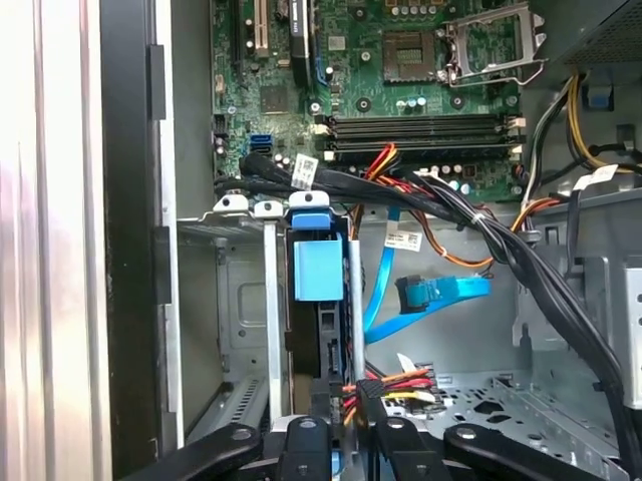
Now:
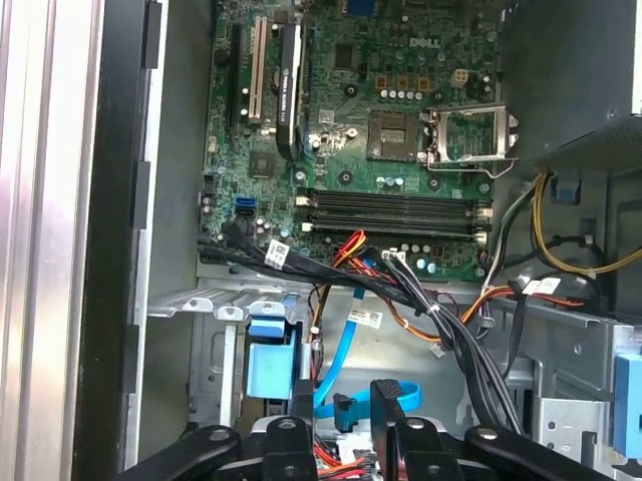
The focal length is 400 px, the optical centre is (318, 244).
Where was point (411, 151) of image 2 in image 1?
[430, 70]
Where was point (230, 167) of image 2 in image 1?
[240, 107]
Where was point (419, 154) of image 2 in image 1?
[439, 73]
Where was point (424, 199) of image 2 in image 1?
[450, 118]
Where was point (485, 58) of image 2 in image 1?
out of view
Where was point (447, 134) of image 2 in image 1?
[467, 48]
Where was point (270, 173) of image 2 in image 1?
[283, 108]
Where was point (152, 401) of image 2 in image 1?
[188, 345]
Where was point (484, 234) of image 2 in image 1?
[518, 147]
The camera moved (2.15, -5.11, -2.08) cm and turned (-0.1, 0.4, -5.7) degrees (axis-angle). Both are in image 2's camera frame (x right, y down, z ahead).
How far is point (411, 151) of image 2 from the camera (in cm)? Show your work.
Same point in image 1: (430, 70)
Lens distortion: small
Without the rotation = (430, 70) rotated by (0.1, -0.4, 5.7) degrees = (444, 81)
Disparity in y = 81 - 151 = -70 px
Pixels from centre = 81 - 244 = -163 px
Depth = (focal length × move down - pixels from centre × move ahead) / disparity = (400 × (-5.11) - (-163) × (-2.08)) / (-70) = (-2044 - 339.04) / (-70) = -2383.04 / (-70) = 34.0 cm
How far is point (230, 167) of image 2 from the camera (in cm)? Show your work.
Same point in image 1: (240, 107)
Lens distortion: small
Without the rotation = (240, 107) rotated by (0.1, -0.4, 5.7) degrees = (251, 99)
Disparity in y = 99 - 167 = -68 px
Pixels from centre = 99 - 244 = -145 px
Depth = (focal length × move down - pixels from centre × move ahead) / disparity = (400 × (-5.11) - (-145) × (-2.08)) / (-68) = (-2044 - 301.6) / (-68) = -2345.6 / (-68) = 34.5 cm
